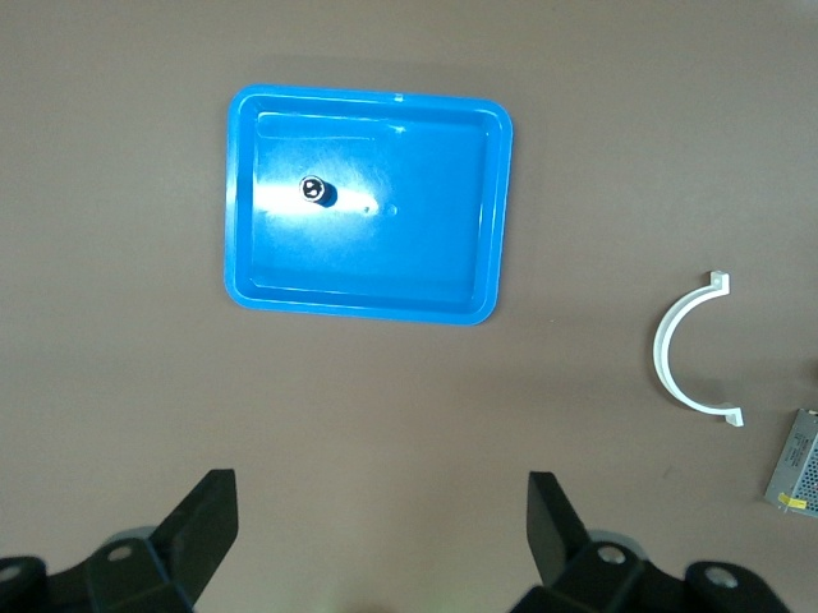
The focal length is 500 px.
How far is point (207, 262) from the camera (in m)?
0.629
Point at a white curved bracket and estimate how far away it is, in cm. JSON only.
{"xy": [720, 280], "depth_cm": 59.4}
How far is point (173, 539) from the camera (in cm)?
11.5
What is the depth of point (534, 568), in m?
0.676
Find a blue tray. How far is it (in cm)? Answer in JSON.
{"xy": [367, 194], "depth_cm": 61.3}
